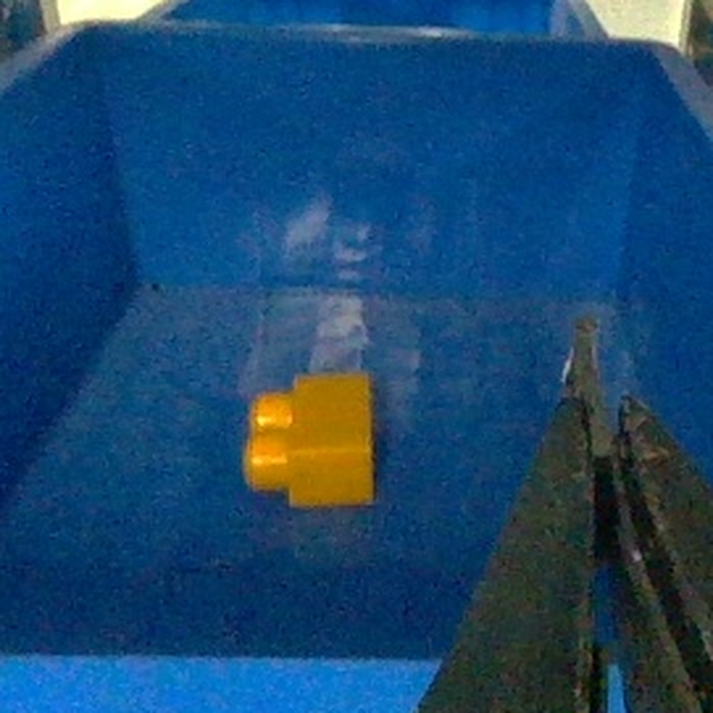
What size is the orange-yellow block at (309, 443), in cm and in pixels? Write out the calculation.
Real span ≈ 6.7 cm
Edges: (309, 374), (309, 509)
Span in pixels = 509 - 374 = 135 px
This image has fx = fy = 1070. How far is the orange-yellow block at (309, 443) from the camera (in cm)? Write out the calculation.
Depth = focal length × real span / span in pixels = 1070 × 6.7 / 135 = 53.1 cm
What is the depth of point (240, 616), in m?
0.432
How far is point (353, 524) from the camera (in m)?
0.482
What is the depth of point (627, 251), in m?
0.647
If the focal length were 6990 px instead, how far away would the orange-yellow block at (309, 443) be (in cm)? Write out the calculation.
Depth = focal length × real span / span in pixels = 6990 × 6.7 / 135 = 346.9 cm
